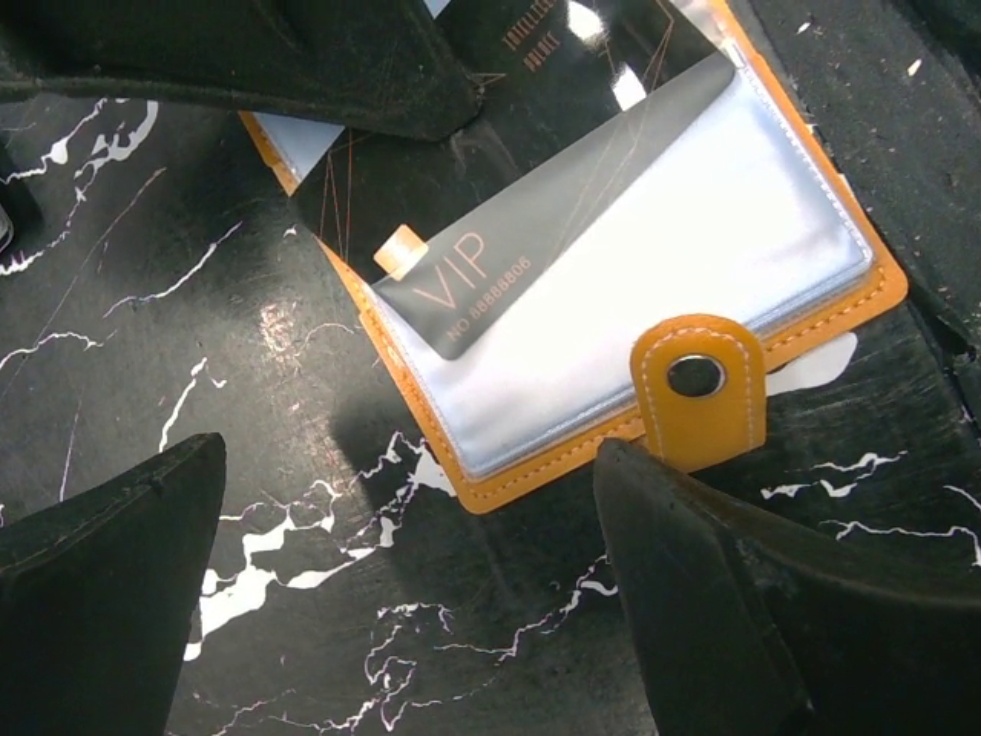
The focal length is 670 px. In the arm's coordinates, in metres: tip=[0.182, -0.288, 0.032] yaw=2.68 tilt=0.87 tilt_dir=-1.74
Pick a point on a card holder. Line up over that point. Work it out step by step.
Card holder: at (670, 417)
Going straight down, the gripper lands at: (424, 444)
Offset right in the image ≈ 0.055 m
Offset up in the image ≈ 0.011 m
Image right, in the arm's axes = (cos(yaw), sin(yaw)) = (cos(2.68), sin(2.68)) = (-0.895, 0.445)
Image up, in the arm's axes = (-sin(yaw), cos(yaw)) = (-0.445, -0.895)
Move = offset right · image right + offset up · image up = 0.055 · (-0.895, 0.445) + 0.011 · (-0.445, -0.895) = (-0.054, 0.015) m
Goal = tip + move = (0.182, -0.288) + (-0.054, 0.015) = (0.128, -0.273) m
Distance to move = √((-0.054)² + 0.015²) = 0.056 m
Lined up already (within 0.02 m)? 0.056 ≥ 0.02, so no
